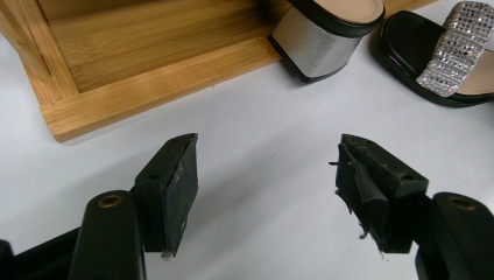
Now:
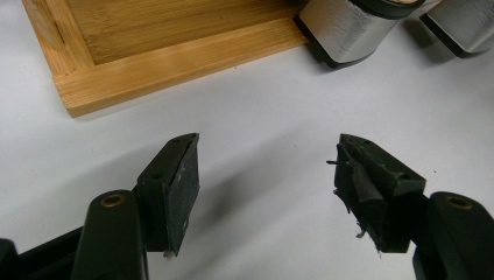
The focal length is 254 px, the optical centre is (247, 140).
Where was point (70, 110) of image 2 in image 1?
[57, 136]
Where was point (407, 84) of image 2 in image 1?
[381, 93]
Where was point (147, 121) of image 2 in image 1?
[129, 143]
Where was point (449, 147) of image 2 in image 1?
[423, 151]
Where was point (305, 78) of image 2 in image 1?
[281, 93]
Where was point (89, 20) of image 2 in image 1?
[73, 51]
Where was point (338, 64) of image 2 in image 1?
[310, 79]
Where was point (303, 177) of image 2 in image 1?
[279, 188]
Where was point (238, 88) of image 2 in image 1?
[216, 106]
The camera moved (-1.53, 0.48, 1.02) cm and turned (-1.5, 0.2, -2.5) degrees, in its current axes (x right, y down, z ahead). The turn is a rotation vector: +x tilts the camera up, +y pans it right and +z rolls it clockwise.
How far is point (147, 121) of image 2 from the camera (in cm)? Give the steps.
Match in image 1: (129, 143)
Lens distortion: small
Corrected for the turn = (129, 143) rotated by (1.5, -0.2, 2.5) degrees = (128, 131)
Parallax in x = 128 - 147 = -19 px
Pixels from centre = 128 - 247 = -119 px
Depth = (focal length * move right - pixels from centre * move ahead) / parallax = (254 * (-1.53) - (-119) * 1.02) / (-19) = (-388.62 - (-121.38)) / (-19) = -267.24 / (-19) = 14.1 cm
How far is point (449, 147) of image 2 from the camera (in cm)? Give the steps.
Match in image 1: (423, 151)
Lens distortion: small
Corrected for the turn = (423, 151) rotated by (1.5, -0.2, 2.5) degrees = (421, 152)
Parallax in x = 421 - 449 = -28 px
Pixels from centre = 421 - 247 = 174 px
Depth = (focal length * move right - pixels from centre * move ahead) / parallax = (254 * (-1.53) - 174 * 1.02) / (-28) = (-388.62 - 177.48) / (-28) = -566.1 / (-28) = 20.2 cm
